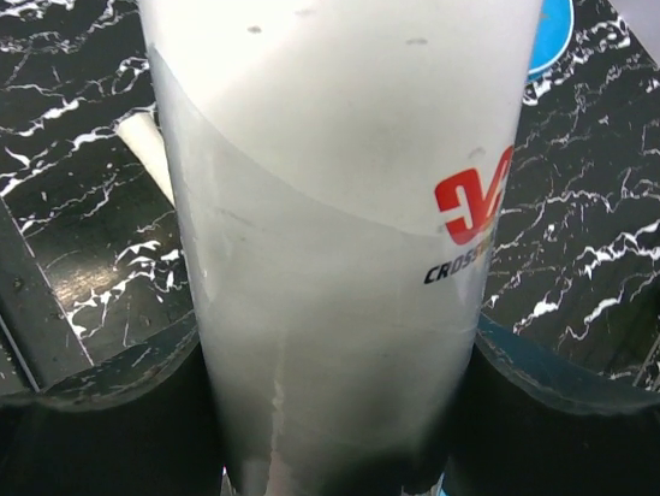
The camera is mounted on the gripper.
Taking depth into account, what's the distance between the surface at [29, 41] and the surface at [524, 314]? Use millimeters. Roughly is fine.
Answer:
508 millimeters
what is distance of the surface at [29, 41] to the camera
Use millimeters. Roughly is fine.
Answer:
409 millimeters
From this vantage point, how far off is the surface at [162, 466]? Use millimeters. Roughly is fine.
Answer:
92 millimeters
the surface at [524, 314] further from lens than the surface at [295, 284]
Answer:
yes
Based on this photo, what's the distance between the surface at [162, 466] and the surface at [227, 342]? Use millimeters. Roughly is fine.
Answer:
34 millimeters
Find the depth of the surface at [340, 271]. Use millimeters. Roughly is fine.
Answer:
62 millimeters
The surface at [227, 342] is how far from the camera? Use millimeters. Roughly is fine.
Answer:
78 millimeters
